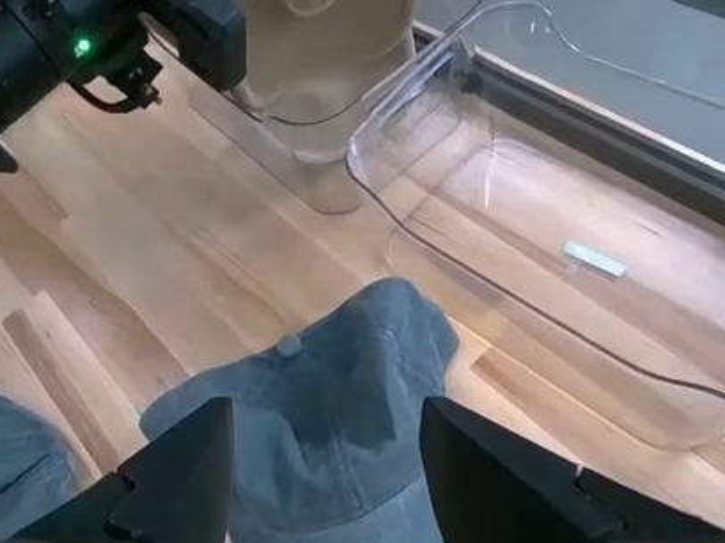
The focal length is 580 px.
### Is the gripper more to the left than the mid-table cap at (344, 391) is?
yes

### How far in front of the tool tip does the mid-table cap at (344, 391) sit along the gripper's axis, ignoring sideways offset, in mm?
218 millimeters

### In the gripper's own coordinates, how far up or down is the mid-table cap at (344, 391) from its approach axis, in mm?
down by 106 millimeters

